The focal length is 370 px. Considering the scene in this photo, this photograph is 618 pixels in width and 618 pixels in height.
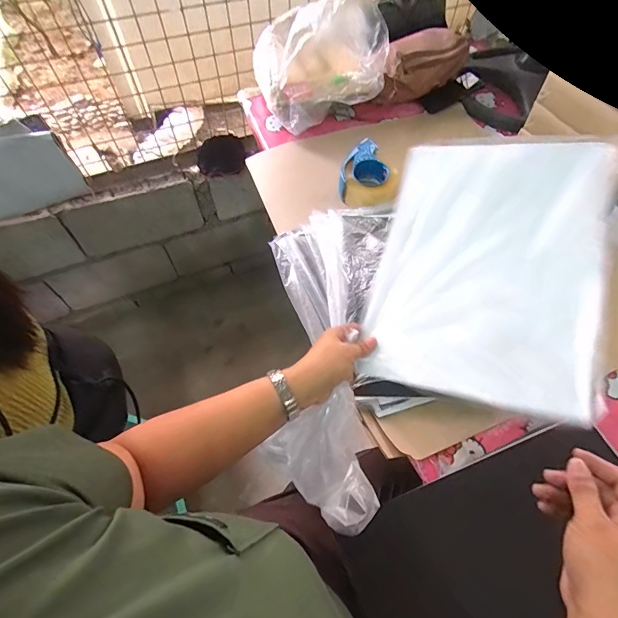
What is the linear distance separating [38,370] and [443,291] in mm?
521

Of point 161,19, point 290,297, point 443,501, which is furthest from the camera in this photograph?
point 161,19

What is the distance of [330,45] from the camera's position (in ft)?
2.976

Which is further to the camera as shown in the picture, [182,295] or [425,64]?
[182,295]

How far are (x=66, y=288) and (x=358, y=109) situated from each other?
44.56 inches

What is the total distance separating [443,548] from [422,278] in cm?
36.3

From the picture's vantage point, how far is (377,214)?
0.761m

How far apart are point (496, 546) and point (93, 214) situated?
1.266 metres

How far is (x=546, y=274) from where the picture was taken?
0.453 meters

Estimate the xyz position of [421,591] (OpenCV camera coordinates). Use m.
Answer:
(0.144, 0.361, 0.472)

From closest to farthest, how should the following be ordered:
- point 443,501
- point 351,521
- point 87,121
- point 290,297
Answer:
point 351,521, point 443,501, point 290,297, point 87,121

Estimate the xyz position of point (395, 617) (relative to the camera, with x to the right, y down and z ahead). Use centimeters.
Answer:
(10.8, 38.6, 46.1)

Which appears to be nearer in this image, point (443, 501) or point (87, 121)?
point (443, 501)

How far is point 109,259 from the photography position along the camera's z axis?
125.4 cm

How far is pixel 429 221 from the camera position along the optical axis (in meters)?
0.532

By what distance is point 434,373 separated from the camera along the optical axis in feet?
1.490

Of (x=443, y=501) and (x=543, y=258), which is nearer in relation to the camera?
(x=543, y=258)

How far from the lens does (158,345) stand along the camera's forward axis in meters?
1.340

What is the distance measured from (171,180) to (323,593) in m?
1.189

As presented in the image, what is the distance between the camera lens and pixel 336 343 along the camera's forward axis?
0.456 m

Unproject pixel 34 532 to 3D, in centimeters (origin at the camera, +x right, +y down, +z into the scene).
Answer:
(-12.6, 10.3, 16.9)

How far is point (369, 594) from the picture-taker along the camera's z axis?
478 millimetres

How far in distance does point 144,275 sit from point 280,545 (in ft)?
4.340
